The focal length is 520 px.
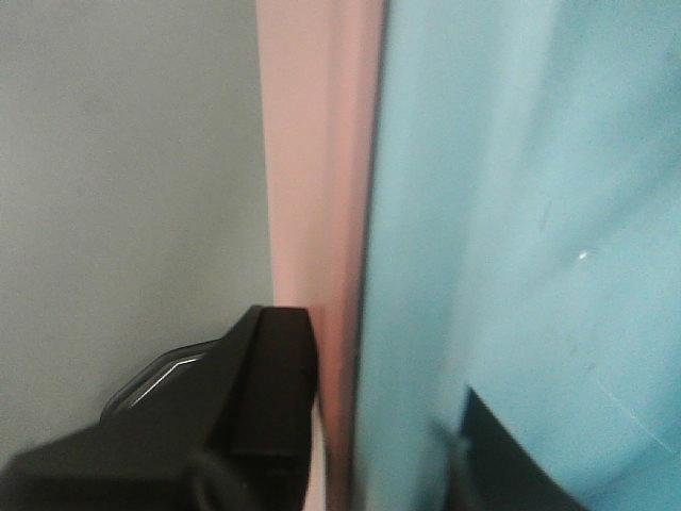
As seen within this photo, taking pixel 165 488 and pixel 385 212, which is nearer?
pixel 165 488

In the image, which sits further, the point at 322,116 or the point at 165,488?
the point at 322,116

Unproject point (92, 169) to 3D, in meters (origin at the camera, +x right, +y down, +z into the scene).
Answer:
(-0.404, -0.108, 0.911)

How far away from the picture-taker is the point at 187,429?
0.218 feet

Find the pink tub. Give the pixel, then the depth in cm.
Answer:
(310, 139), 10.3 cm

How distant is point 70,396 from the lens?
3.301ft

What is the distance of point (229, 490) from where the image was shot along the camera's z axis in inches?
2.51

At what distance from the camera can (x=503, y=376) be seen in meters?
0.207

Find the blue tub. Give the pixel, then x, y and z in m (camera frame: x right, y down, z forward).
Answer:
[532,192], at (0.066, -0.013, 0.171)

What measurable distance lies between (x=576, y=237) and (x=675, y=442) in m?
0.132

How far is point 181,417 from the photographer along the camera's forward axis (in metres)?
0.070

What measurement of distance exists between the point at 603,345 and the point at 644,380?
0.029 m

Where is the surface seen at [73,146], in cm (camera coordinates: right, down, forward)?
(-43.4, -14.8, 90.9)

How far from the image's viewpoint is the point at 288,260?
13.5 centimetres

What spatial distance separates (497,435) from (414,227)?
0.036 meters

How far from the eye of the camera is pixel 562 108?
0.526 ft

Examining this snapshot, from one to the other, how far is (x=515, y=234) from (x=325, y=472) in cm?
10.3

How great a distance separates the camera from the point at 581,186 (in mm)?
171

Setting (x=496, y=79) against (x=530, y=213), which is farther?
(x=530, y=213)
